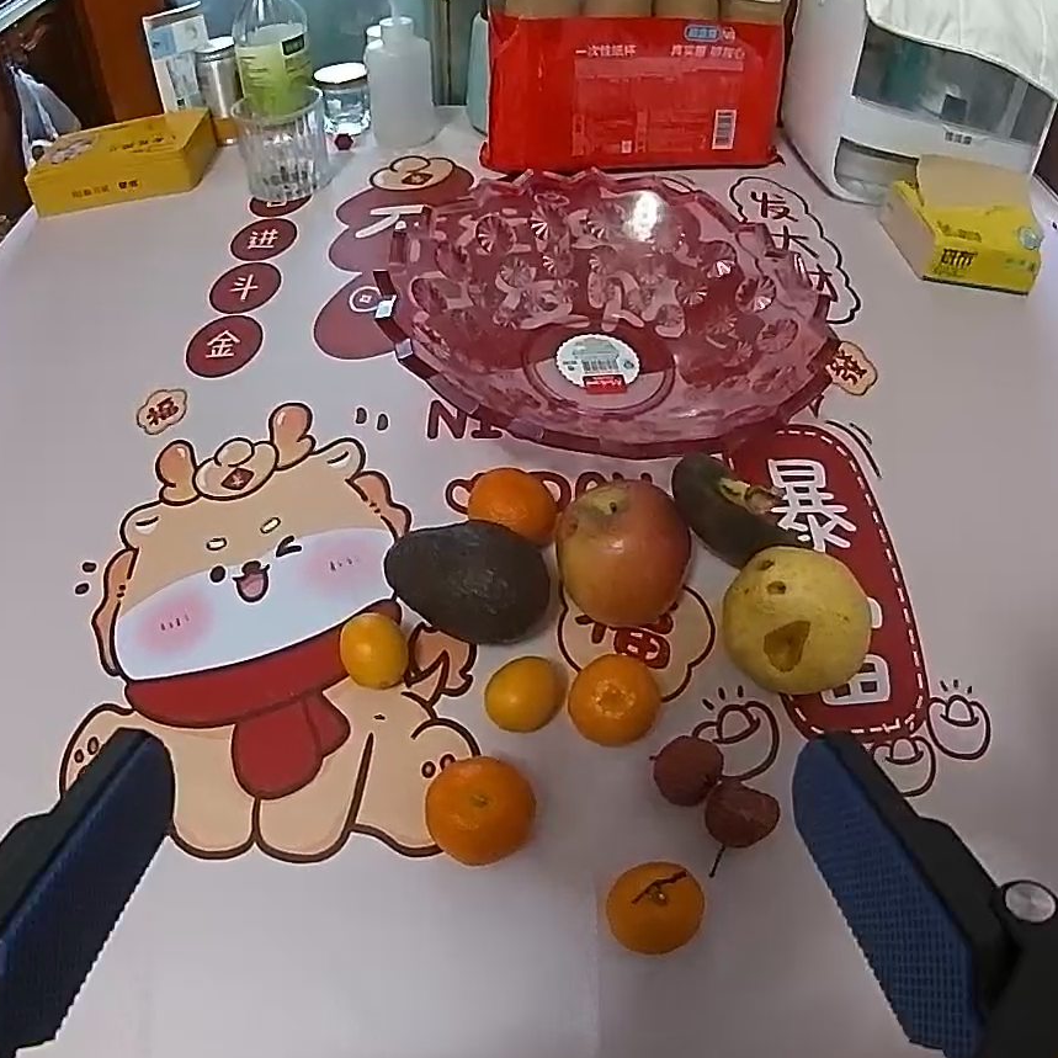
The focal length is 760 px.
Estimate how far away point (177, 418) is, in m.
0.46
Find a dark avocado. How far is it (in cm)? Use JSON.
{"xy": [476, 581], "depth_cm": 33.5}
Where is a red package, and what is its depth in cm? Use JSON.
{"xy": [585, 92], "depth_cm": 56.5}
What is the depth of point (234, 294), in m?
0.54
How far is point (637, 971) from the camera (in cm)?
27.6
